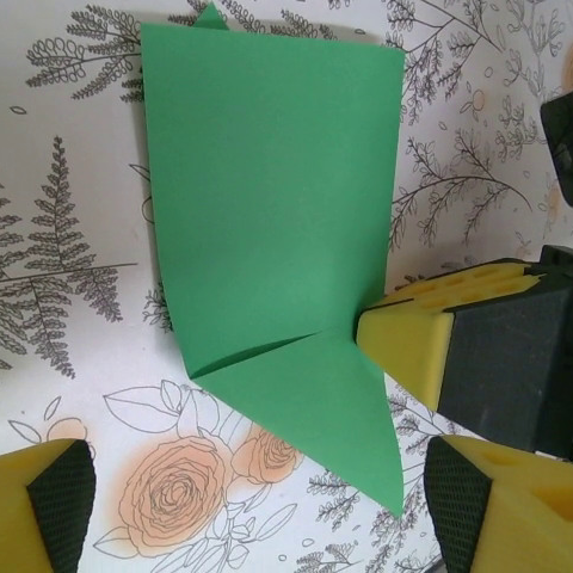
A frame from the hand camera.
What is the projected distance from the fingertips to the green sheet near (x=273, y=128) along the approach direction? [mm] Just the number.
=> 82
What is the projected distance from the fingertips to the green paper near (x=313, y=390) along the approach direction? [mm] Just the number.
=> 70
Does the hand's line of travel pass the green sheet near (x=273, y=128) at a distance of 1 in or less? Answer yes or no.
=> no
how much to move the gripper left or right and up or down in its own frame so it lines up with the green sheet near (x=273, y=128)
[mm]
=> right: 5, up: 53
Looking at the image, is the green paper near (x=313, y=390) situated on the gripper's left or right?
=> right
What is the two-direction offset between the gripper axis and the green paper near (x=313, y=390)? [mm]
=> right: 21, down: 39
